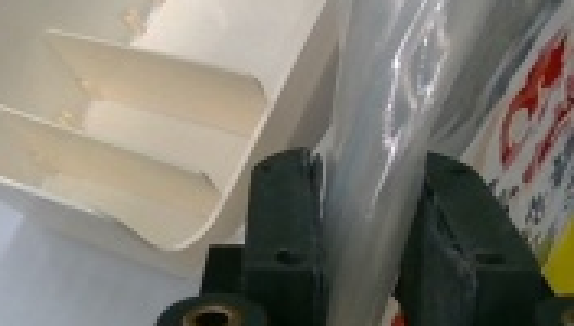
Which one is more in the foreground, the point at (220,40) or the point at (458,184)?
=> The point at (458,184).
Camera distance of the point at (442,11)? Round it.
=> Approximately 9 cm.
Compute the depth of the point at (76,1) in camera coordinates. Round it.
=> Approximately 38 cm.
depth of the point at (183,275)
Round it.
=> Approximately 33 cm.
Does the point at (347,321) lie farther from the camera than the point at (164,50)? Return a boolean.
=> False
